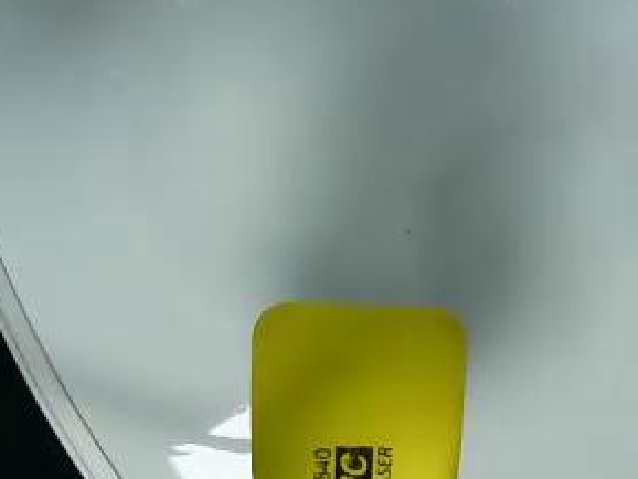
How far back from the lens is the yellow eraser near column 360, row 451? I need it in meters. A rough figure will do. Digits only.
0.09
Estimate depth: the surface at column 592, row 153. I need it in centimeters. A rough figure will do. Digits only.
19
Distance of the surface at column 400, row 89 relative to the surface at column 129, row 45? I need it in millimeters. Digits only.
126
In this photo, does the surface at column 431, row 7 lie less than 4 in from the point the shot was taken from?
No
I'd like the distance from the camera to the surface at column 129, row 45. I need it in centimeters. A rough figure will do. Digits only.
19
